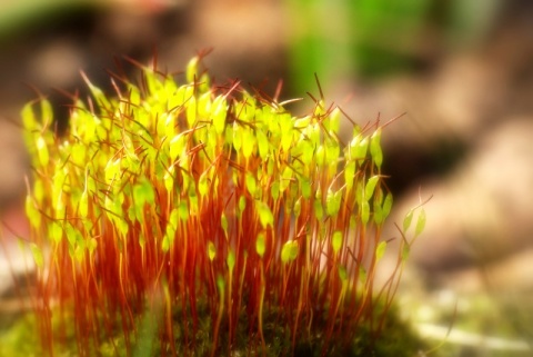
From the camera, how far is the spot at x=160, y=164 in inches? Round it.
~5 inches
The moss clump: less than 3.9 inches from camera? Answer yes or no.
No
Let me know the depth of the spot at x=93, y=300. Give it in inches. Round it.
~5 inches
